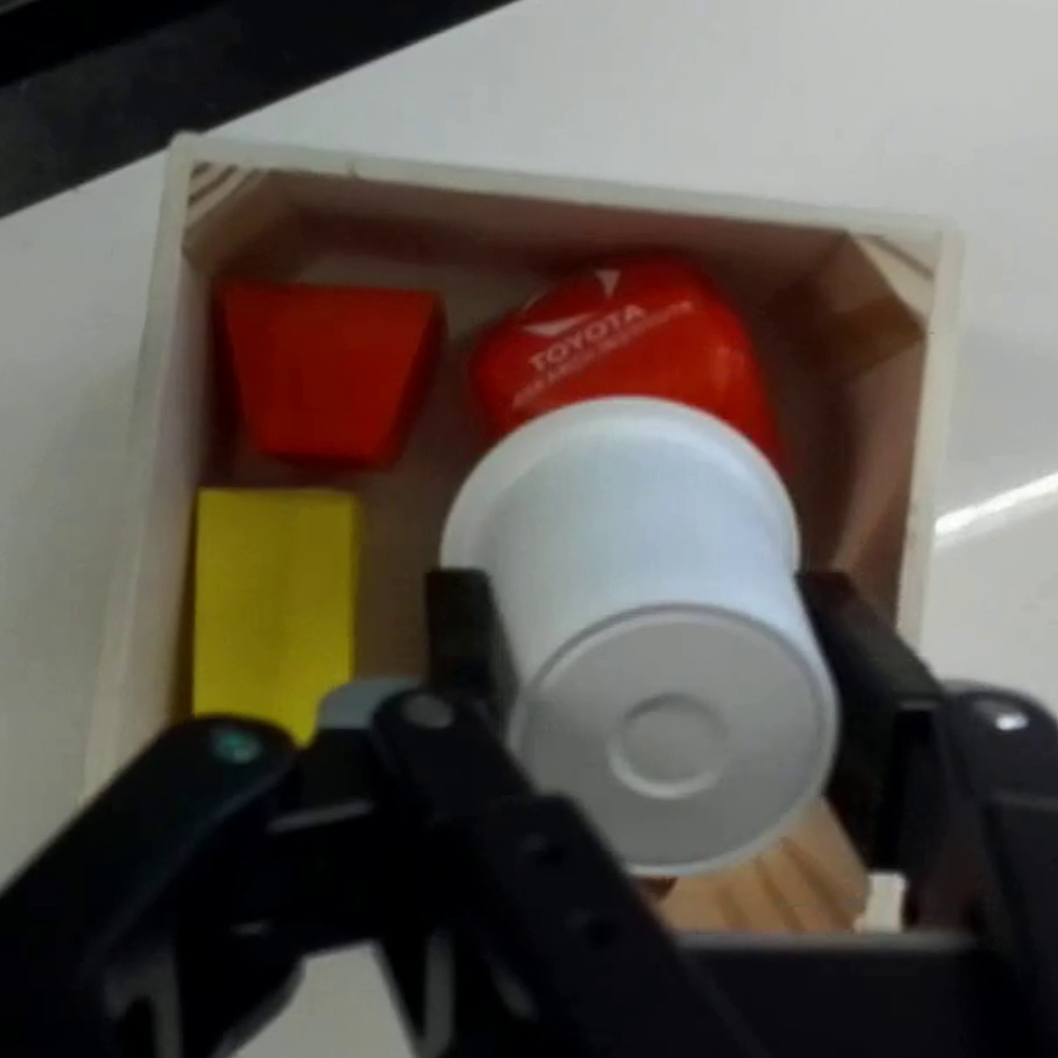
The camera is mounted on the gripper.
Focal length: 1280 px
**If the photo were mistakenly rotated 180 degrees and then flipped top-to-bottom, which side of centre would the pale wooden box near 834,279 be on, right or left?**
Left

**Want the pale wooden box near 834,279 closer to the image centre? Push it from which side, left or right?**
Right

